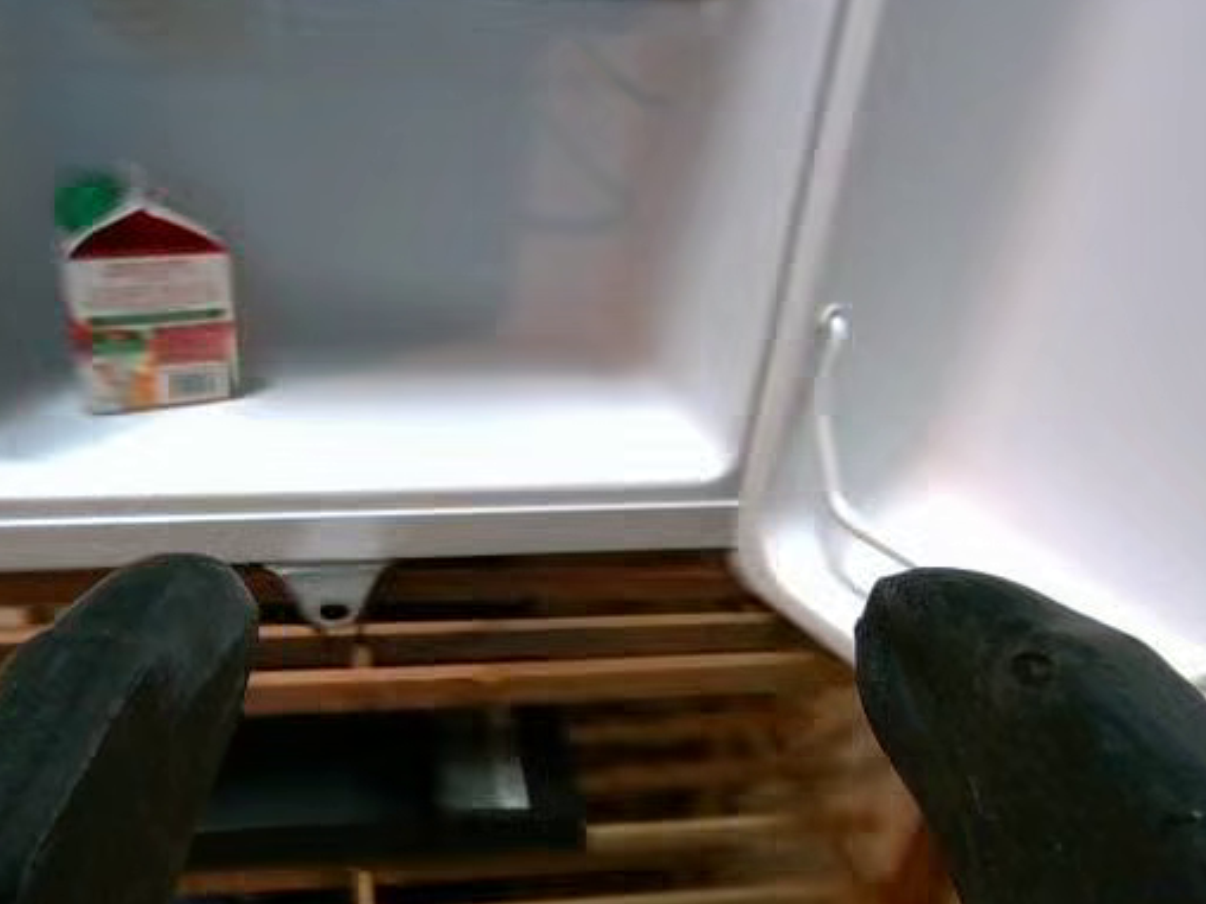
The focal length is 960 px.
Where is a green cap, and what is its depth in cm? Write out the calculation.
Pixel: (89, 195)
Endpoints: (56, 215), (122, 182)
Size in pixels = sqrt((122 - 56)^2 + (215 - 182)^2) = 74 px
True size ≈ 3.1 cm
Distance from the camera = focal length * true size / size in pixels = 960 * 3.1 / 74 = 40.2 cm
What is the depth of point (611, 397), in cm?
47.9
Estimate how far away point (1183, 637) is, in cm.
23.0
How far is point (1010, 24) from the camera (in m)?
0.241
